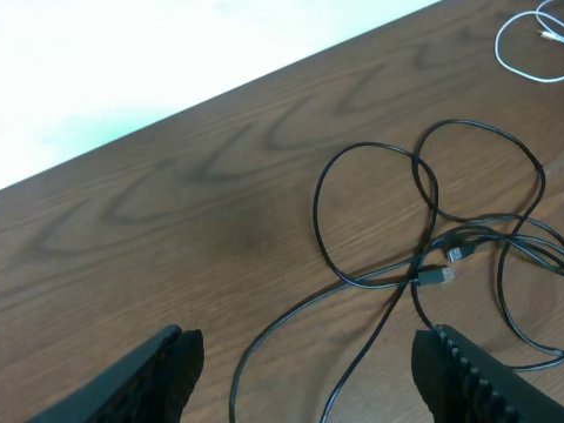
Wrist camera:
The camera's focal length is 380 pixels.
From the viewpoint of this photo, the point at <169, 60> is 44 centimeters away.
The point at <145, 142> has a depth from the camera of 49 centimeters.
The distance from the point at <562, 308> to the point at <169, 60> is 50 centimeters.
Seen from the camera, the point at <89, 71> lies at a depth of 41 centimeters.
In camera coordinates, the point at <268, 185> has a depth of 45 centimeters.
